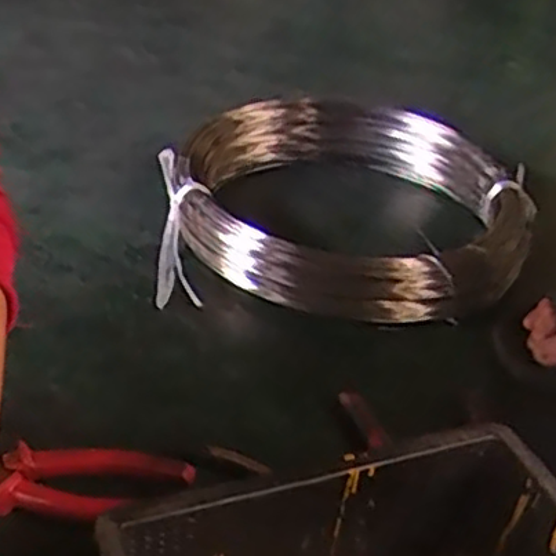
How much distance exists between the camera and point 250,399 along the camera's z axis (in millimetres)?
657

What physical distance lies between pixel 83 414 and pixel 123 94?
2.547 ft

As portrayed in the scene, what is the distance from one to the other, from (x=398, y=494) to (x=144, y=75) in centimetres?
93.1

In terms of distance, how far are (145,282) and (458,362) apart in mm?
299

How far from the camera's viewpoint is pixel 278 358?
0.713 m

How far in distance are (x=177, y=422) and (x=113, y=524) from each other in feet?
0.774

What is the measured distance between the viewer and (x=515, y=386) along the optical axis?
2.265ft

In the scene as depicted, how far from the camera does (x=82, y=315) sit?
27.53 inches

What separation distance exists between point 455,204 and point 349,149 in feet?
0.504

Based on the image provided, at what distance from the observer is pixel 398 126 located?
1.011 meters

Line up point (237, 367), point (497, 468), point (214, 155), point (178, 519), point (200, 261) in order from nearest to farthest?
point (178, 519), point (497, 468), point (237, 367), point (200, 261), point (214, 155)

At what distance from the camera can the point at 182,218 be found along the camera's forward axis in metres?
0.813

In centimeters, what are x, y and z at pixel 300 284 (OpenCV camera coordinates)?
(2.0, 0.6, 74.7)

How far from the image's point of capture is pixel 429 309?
30.22 inches

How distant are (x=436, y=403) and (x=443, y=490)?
0.625ft

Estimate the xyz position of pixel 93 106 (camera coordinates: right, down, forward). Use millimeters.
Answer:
(-240, -222, 1055)

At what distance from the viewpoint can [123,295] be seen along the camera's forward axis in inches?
29.39

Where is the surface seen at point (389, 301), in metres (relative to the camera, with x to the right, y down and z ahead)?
(0.104, 0.022, 0.760)

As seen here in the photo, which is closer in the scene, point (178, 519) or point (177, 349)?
point (178, 519)

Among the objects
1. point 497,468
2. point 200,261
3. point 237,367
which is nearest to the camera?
point 497,468

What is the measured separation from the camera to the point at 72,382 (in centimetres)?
63.4

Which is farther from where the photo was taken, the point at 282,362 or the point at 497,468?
the point at 282,362

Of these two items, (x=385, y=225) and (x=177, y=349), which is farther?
(x=385, y=225)
